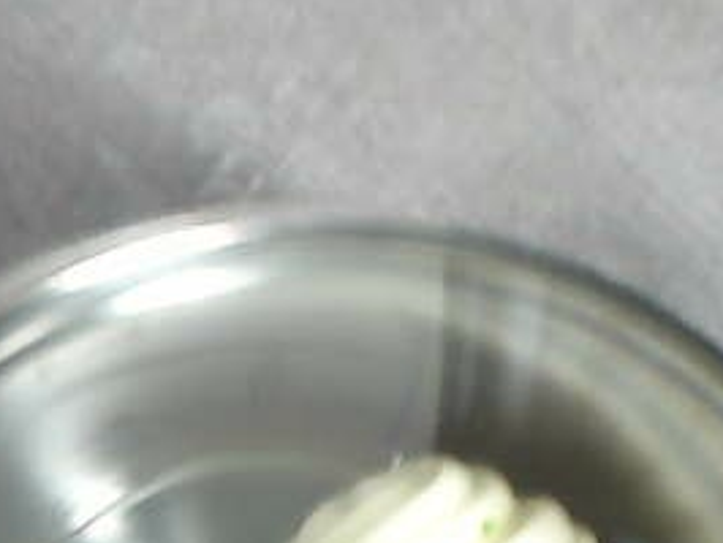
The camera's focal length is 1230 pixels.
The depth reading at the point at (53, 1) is 13.2 in.
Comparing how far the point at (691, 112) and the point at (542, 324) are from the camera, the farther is the point at (691, 112).
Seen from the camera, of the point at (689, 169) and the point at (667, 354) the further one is the point at (689, 169).
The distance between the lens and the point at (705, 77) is 13.9 in.
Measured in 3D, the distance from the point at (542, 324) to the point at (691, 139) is 7.4 in.
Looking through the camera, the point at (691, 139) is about 13.7 in away.
